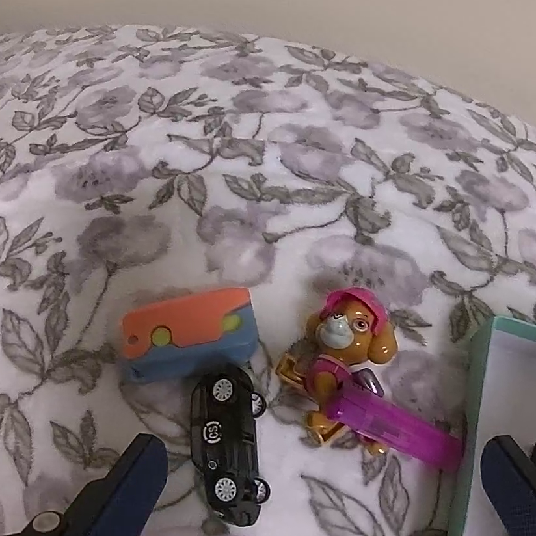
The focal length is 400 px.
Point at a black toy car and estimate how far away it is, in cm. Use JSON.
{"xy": [227, 446], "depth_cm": 16.1}
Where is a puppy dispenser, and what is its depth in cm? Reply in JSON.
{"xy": [356, 382], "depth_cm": 18.7}
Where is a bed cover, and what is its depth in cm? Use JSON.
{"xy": [127, 141], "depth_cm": 27.1}
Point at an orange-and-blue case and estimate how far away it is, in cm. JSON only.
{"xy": [188, 342], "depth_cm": 18.8}
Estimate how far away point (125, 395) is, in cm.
18.9
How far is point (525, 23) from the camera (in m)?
0.29
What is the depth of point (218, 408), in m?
0.17
